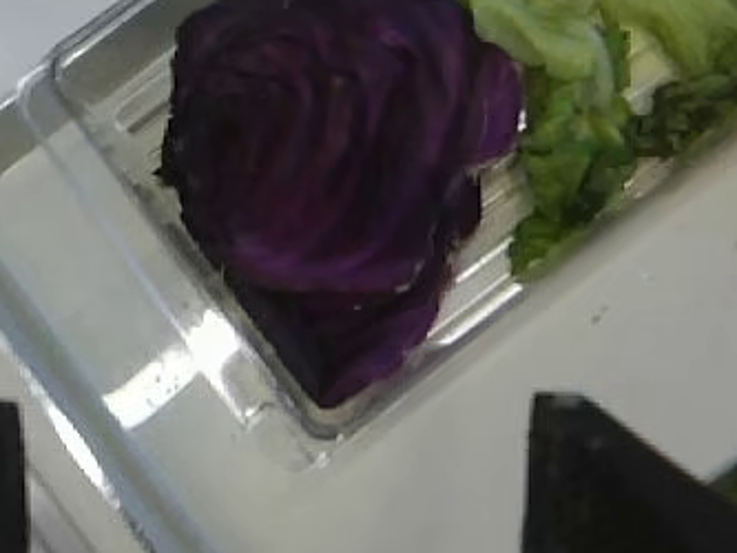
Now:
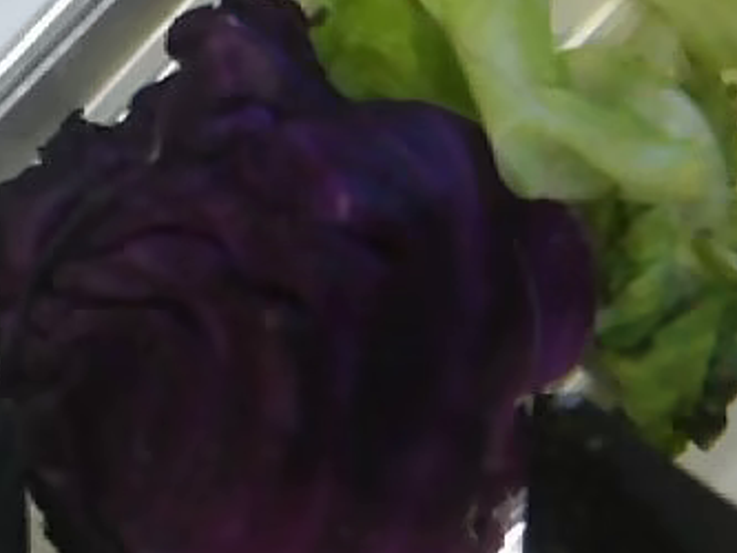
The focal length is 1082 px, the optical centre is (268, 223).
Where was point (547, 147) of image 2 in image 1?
[503, 22]
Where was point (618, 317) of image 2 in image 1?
[535, 140]
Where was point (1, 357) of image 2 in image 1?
[176, 112]
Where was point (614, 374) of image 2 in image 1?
[528, 168]
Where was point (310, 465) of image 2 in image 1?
[345, 178]
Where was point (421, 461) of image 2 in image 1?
[408, 188]
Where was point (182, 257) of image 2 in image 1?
[292, 54]
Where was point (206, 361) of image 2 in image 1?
[296, 111]
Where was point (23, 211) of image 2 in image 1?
[204, 26]
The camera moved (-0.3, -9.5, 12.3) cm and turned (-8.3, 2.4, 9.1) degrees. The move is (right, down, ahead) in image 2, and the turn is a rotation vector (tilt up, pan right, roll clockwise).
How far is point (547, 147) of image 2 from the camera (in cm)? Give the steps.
Same point in image 1: (503, 22)
Lens distortion: small
Without the rotation = (503, 22) rotated by (8.3, -2.4, -9.1) degrees = (416, -176)
Disparity in y = -176 - 147 = -323 px
Pixels from centre = -176 - 223 = -399 px
Depth = (focal length × move down - pixels from centre × move ahead) / disparity = (1082 × (-9.5) - (-399) × 12.3) / (-323) = (-10279 - (-4907.7)) / (-323) = -5371.3 / (-323) = 16.6 cm
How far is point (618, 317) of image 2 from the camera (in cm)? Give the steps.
Same point in image 1: (535, 140)
Lens distortion: small
Without the rotation = (535, 140) rotated by (8.3, -2.4, -9.1) degrees = (464, -57)
Disparity in y = -57 - 317 = -374 px
Pixels from centre = -57 - 223 = -280 px
Depth = (focal length × move down - pixels from centre × move ahead) / disparity = (1082 × (-9.5) - (-280) × 12.3) / (-374) = (-10279 - (-3444)) / (-374) = -6835 / (-374) = 18.3 cm
